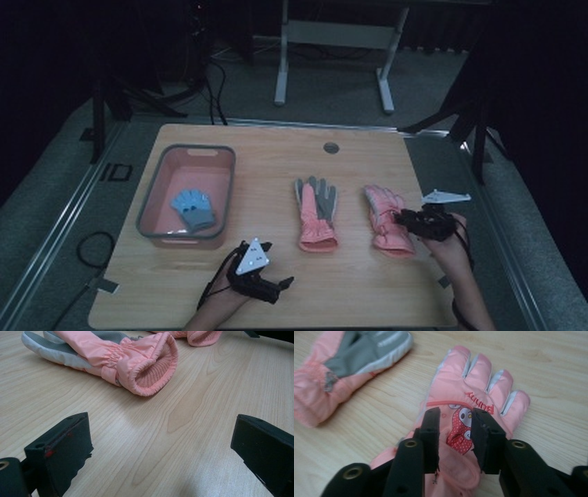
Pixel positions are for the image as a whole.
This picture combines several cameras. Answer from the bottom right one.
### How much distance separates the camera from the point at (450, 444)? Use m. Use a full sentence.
The z-distance from the camera to the point at (450, 444) is 0.116 m.

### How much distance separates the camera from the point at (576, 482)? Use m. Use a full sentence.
The z-distance from the camera to the point at (576, 482) is 0.054 m.

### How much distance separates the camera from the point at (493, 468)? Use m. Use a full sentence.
The z-distance from the camera to the point at (493, 468) is 0.076 m.

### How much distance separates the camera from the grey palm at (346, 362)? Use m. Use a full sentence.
The z-distance from the camera to the grey palm at (346, 362) is 0.195 m.

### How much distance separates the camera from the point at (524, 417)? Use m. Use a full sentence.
The z-distance from the camera to the point at (524, 417) is 0.177 m.

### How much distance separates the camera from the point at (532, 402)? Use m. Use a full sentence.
The z-distance from the camera to the point at (532, 402) is 0.185 m.

